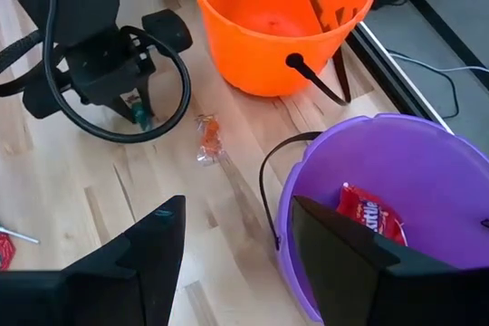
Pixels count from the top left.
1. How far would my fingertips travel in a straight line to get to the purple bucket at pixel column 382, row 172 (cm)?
Approx. 24.0 centimetres.
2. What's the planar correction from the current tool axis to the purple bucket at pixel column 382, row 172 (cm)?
15.4 centimetres to the right / 5.8 centimetres down.
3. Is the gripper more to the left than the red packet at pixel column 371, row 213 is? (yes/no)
Yes.
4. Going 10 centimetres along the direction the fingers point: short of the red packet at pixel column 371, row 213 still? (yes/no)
Yes.
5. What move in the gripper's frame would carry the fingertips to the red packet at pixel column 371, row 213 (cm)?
14.7 centimetres to the right / 10.0 centimetres down / 16.7 centimetres forward.
